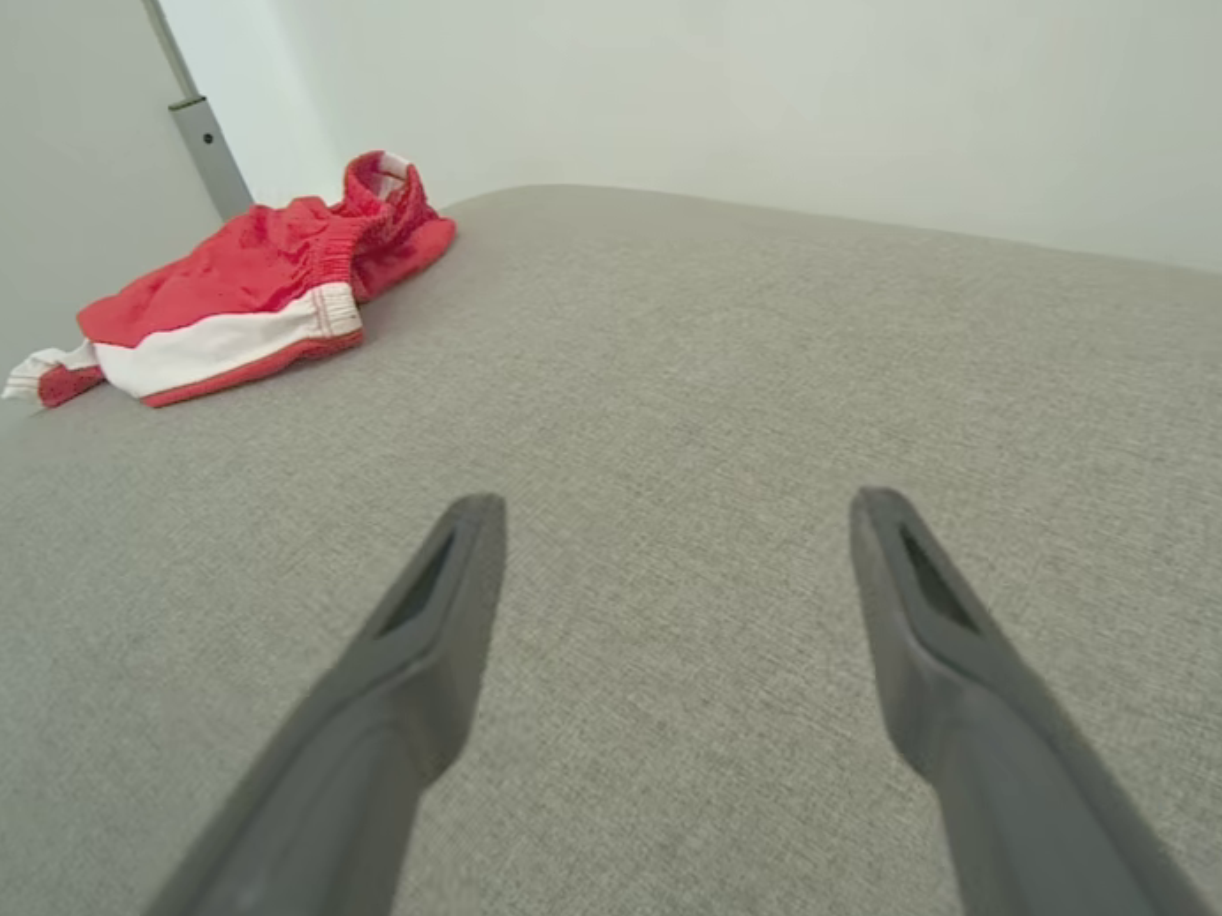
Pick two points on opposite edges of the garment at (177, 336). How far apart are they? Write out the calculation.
Physical size ≈ 24.4 cm
Edge pixels: (35, 404), (436, 213)
Size in the image = √((436 − 35)² + (404 − 213)²) = 444 px
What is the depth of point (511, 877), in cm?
20.1
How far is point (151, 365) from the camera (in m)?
0.42
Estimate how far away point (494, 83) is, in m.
0.82
